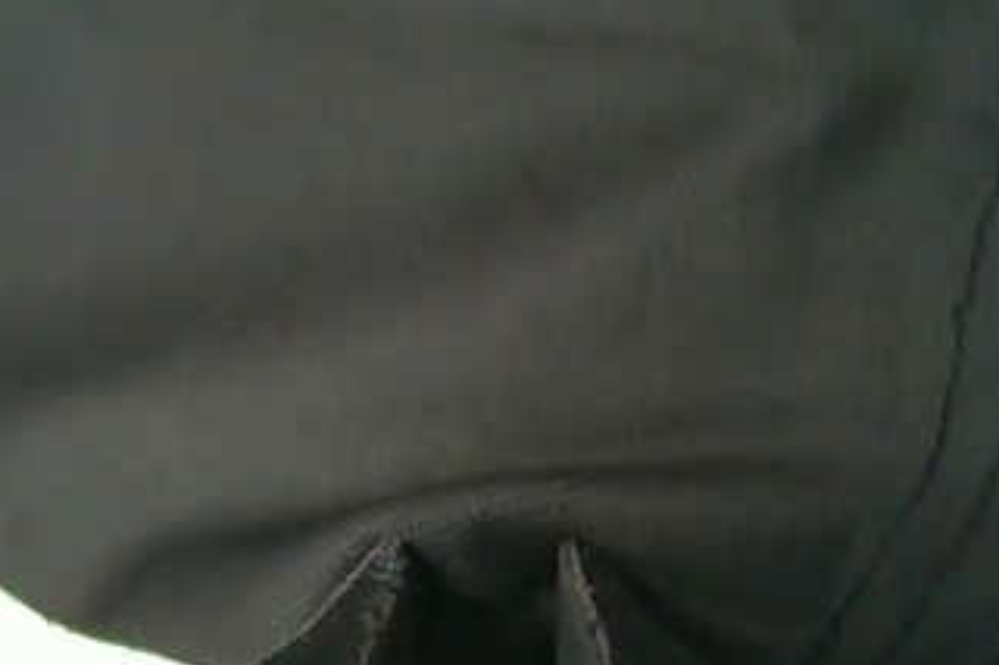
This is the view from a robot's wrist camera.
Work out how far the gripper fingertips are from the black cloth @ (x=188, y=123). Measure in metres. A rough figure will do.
0.07
